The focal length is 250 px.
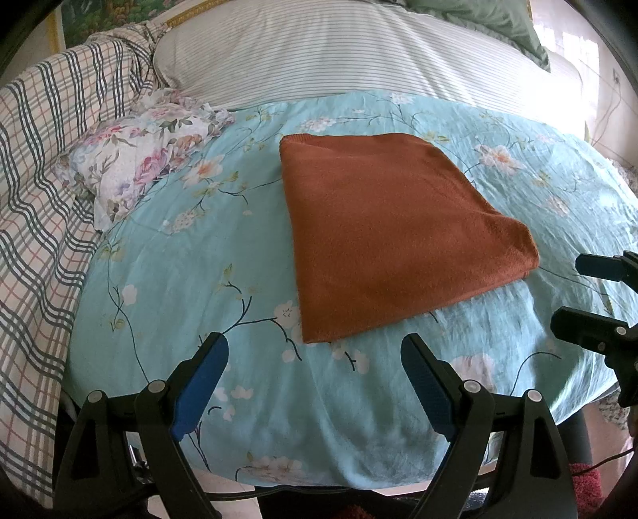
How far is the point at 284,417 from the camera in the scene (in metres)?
0.158

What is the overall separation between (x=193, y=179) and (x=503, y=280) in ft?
1.620

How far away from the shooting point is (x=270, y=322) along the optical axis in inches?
8.11

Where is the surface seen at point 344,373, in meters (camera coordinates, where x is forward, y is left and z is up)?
(0.170, -0.022, -0.077)

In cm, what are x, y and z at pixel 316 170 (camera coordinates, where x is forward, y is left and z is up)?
(28.3, -0.3, 11.9)

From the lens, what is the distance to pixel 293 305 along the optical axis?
0.213 meters

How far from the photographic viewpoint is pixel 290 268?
0.241 meters

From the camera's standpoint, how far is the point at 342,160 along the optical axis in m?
0.299

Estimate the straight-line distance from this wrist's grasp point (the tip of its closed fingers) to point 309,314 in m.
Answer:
0.053

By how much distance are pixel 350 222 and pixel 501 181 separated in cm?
30.2

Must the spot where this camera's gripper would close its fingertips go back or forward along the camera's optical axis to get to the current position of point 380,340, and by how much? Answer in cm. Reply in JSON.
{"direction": "forward", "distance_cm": 4.9}

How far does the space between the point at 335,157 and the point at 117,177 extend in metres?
0.425

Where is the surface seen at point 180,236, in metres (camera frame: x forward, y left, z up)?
(0.302, 0.183, 0.043)

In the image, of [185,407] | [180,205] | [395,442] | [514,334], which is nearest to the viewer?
[185,407]

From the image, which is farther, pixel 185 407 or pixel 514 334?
pixel 514 334

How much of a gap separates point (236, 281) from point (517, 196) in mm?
407

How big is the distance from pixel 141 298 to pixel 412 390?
0.966 feet

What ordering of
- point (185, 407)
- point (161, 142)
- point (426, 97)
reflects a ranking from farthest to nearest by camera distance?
point (426, 97), point (161, 142), point (185, 407)

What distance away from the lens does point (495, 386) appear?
141 millimetres

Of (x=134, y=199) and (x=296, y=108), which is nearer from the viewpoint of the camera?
(x=134, y=199)

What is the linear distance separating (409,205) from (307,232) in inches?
4.18

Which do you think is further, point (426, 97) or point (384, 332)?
point (426, 97)

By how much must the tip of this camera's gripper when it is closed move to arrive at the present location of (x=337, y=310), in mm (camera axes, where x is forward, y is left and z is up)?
(51, -17, 4)

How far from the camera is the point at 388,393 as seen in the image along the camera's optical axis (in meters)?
0.156

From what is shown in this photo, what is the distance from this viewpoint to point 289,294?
0.222 m

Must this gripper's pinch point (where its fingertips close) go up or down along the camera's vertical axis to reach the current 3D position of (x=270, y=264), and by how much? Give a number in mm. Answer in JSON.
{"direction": "up", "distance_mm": 38}

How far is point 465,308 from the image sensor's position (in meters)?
0.187
